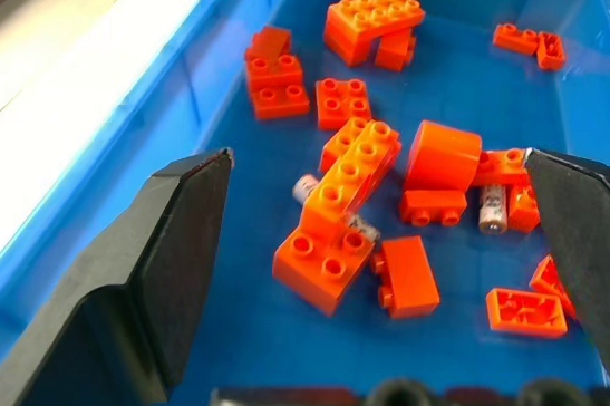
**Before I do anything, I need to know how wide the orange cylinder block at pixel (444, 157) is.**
Around 0.032 meters, I'd say.

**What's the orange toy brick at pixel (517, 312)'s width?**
Probably around 0.017 meters.

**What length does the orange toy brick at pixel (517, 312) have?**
About 0.032 meters.

